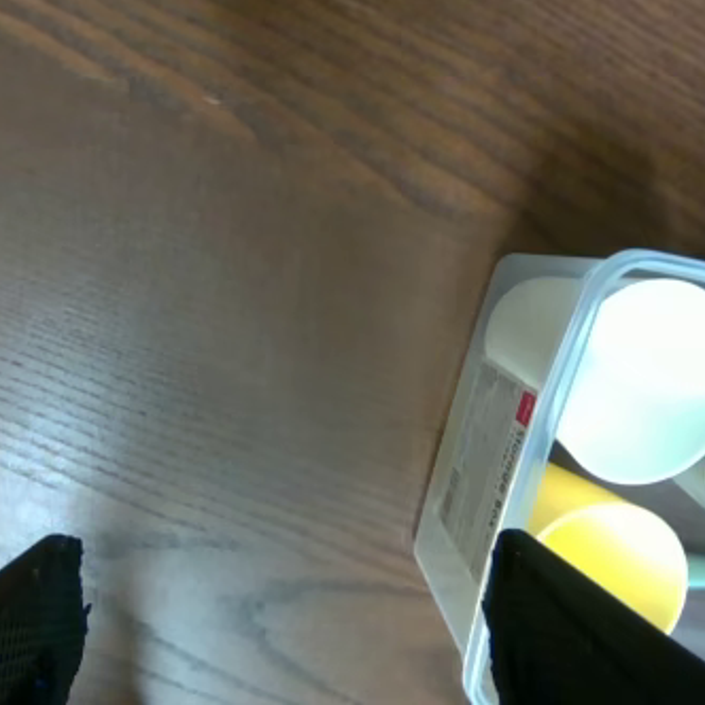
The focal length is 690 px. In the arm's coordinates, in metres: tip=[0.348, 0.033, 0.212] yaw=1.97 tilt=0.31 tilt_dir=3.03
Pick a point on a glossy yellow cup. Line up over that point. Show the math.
Glossy yellow cup: pixel (612, 538)
Going straight down, the gripper lands at: (192, 306)
Error right in the picture ~ 0.160 m
Error up in the picture ~ -0.082 m
Picture right, in the arm's axes = (cos(yaw), sin(yaw)) = (cos(1.97), sin(1.97)) = (-0.389, 0.921)
Picture up, in the arm's axes = (-sin(yaw), cos(yaw)) = (-0.921, -0.389)
Move = error right * picture right + error up * picture up = 0.160 * (-0.389, 0.921) + (-0.082) * (-0.921, -0.389) = (0.013, 0.179) m
Goal = tip + move = (0.348, 0.033) + (0.013, 0.179) = (0.361, 0.212) m
Length of the move = sqrt(0.013**2 + 0.179**2) = 0.179 m
Lined up before moving (within 0.02 m)? 0.179 >= 0.02, so no
